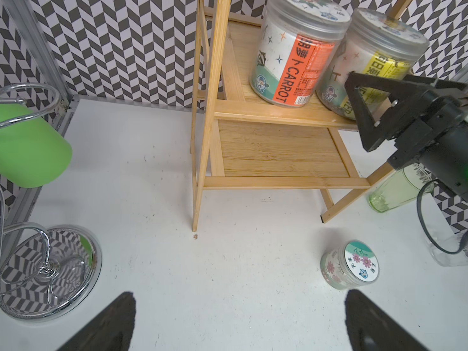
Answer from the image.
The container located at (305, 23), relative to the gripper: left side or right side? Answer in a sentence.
Compared with the jaws, the container located at (305, 23) is off to the right.
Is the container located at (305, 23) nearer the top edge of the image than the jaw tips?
Yes.
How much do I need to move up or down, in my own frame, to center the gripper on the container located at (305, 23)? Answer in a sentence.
In the tool frame, the up-or-down offset from the tool line to the container located at (305, 23) is 0.115 m up.
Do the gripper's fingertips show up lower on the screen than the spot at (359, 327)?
No.
